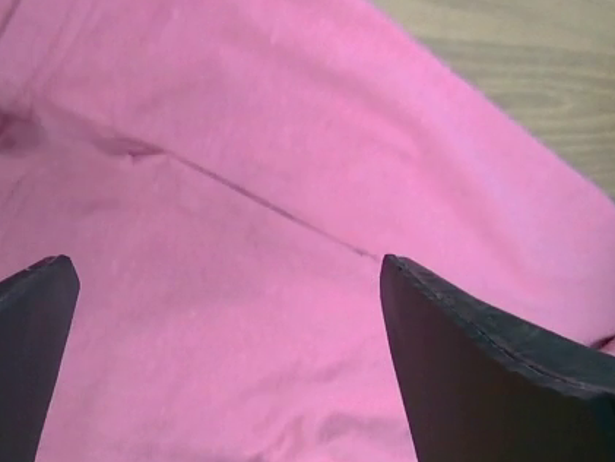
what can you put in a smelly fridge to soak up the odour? an open box of baking soda
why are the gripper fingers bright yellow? they aren't, they're dark grey or black
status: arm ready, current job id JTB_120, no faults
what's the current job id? JTB_120
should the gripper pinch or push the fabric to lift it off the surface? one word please pinch
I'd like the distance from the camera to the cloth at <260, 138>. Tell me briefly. Looking through the camera, the cloth at <260, 138> is about 0.244 metres away.
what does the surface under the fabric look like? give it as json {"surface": "light brown wood grain"}
